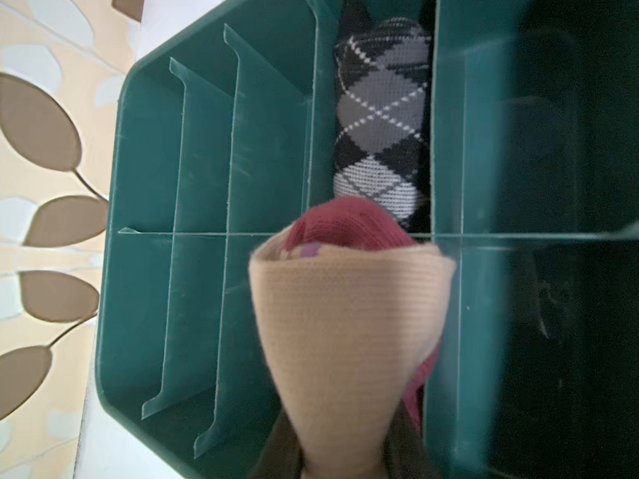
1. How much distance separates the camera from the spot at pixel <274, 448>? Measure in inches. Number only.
2.6
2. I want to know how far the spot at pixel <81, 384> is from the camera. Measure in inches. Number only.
18.8
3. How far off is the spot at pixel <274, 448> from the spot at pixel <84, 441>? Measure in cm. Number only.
56.0
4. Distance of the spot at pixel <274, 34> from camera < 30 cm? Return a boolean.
true
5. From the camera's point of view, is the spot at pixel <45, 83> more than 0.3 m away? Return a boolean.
true
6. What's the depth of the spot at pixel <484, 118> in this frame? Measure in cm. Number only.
14.1
